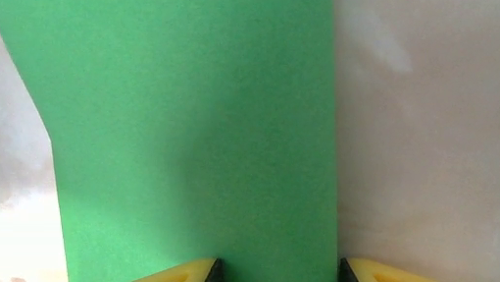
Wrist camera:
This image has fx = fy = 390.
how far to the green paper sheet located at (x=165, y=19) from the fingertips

0.068 metres

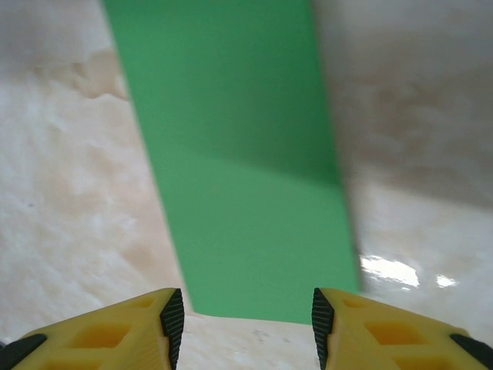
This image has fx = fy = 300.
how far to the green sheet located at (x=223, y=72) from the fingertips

0.105 metres

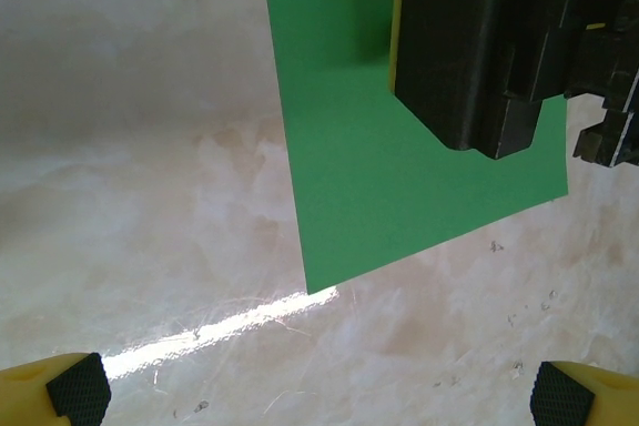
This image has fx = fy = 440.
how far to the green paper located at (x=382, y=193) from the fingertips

0.117 metres

